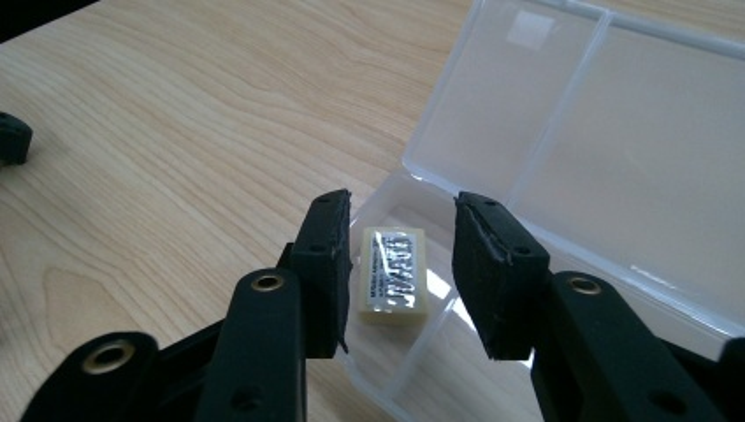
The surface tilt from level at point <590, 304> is 30°.
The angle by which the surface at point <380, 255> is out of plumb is 90°.
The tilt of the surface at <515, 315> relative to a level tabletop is 54°.
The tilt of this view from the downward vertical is 36°.
